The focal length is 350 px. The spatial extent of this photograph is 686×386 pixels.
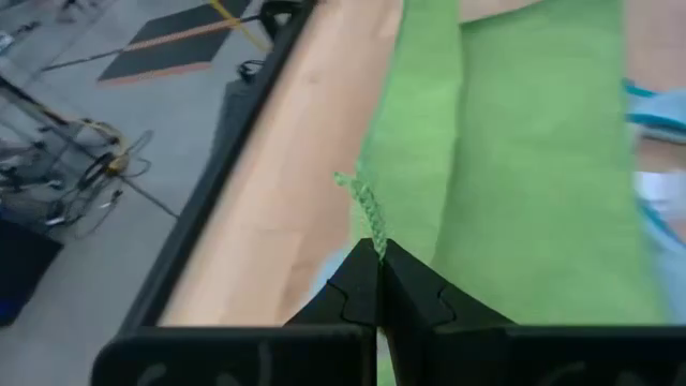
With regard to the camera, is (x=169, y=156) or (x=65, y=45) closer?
(x=169, y=156)

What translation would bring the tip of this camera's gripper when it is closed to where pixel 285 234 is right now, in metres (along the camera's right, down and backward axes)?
(-0.063, 0.014, -0.198)

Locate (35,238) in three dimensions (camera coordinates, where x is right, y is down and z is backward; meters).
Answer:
(-1.598, 0.217, -1.769)

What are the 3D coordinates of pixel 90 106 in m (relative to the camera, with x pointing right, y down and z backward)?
(-2.090, -0.735, -2.811)

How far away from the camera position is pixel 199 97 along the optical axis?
226.1 centimetres

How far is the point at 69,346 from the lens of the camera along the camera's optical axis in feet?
4.84

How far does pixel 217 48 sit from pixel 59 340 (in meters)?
2.05

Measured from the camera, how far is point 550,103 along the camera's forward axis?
0.891ft

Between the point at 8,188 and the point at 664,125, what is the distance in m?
3.08

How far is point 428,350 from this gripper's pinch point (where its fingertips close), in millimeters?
50

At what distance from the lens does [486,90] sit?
29.9cm

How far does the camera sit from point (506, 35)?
33.0 centimetres

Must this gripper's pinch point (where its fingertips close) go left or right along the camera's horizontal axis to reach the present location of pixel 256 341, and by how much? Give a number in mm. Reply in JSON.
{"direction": "left", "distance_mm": 19}

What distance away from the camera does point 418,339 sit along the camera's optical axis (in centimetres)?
6.6

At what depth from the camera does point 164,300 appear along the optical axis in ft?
1.01

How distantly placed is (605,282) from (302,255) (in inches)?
8.06

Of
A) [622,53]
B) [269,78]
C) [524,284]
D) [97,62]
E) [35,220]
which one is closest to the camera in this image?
[524,284]

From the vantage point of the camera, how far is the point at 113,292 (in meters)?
1.56

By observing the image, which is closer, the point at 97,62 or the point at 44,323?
the point at 44,323

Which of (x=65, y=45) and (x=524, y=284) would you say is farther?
(x=65, y=45)

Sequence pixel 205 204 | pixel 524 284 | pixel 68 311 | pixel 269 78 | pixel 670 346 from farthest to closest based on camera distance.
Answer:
pixel 68 311 → pixel 269 78 → pixel 205 204 → pixel 524 284 → pixel 670 346

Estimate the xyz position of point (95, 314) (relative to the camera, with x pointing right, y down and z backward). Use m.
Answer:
(-1.110, 0.525, -1.525)

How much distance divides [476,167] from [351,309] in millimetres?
222

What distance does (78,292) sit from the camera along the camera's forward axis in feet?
5.40

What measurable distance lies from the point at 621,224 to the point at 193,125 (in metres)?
2.22

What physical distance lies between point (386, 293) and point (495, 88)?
26.8 cm

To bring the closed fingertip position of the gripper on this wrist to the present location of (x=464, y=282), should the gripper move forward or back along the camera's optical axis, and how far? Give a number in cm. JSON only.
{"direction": "forward", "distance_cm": 10.7}
